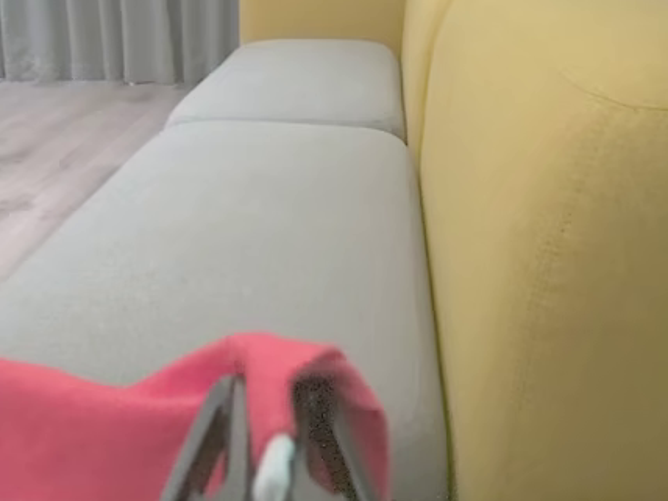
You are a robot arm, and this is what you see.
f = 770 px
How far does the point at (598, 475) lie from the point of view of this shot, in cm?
63.6 cm
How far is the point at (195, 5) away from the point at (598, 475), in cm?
353.7 cm
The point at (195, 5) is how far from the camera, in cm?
378.3 cm
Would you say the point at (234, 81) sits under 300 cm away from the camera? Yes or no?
Yes
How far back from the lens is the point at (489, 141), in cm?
79.9 cm
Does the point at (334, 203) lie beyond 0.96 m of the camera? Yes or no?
Yes
